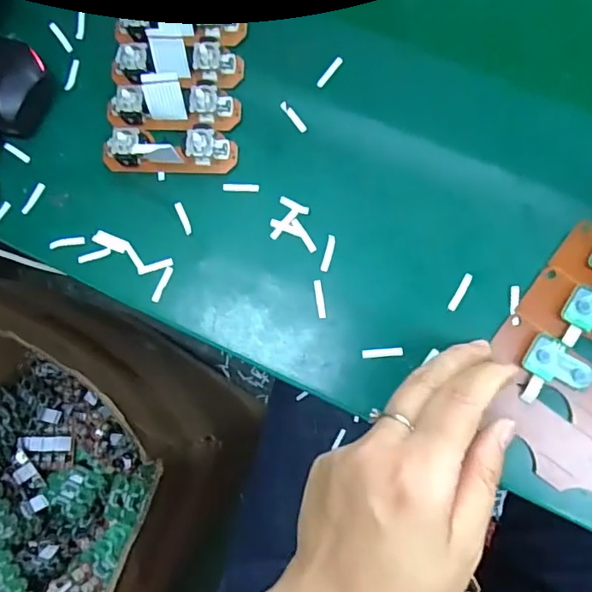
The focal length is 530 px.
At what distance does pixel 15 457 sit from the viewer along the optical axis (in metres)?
0.82

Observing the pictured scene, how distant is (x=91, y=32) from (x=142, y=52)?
0.05 meters

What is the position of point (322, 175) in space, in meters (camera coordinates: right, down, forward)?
(0.015, -0.067, 0.294)

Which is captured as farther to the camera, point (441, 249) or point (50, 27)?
point (50, 27)

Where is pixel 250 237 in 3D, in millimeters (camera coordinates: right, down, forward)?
(-26, -33, 293)

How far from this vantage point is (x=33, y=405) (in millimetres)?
827

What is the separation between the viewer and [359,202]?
0.29 meters

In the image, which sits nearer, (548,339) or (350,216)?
(548,339)

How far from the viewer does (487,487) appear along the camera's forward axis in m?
0.23

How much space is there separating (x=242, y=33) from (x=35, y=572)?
0.92 m

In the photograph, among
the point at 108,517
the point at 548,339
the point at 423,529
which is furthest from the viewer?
the point at 108,517

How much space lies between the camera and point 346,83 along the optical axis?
297 mm

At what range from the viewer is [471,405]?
0.714 feet

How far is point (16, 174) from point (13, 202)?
0.02 m

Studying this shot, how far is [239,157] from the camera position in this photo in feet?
0.98

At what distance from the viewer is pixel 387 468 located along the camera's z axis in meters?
0.21

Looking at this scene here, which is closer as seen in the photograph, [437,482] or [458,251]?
[437,482]

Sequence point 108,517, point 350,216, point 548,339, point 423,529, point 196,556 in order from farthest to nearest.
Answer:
point 108,517
point 196,556
point 350,216
point 548,339
point 423,529

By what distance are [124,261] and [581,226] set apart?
0.25 m

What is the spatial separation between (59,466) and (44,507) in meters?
0.07

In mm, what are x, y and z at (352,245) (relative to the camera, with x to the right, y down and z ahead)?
(31, -28, 289)

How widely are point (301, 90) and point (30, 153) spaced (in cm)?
16.4

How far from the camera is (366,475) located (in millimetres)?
213
